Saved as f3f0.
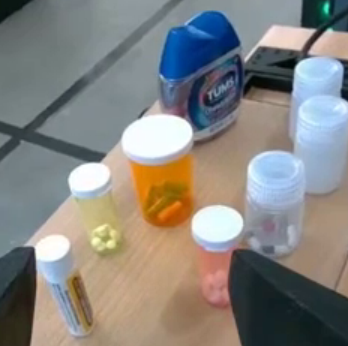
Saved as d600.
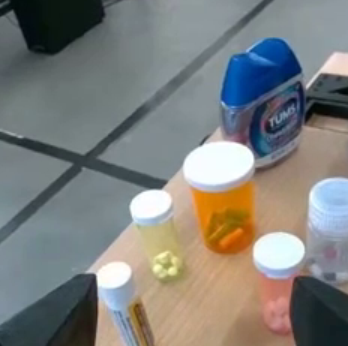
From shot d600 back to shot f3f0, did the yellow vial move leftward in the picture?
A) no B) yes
B
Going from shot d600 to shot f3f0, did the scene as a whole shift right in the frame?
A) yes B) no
B
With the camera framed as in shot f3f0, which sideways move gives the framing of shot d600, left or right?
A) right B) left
B
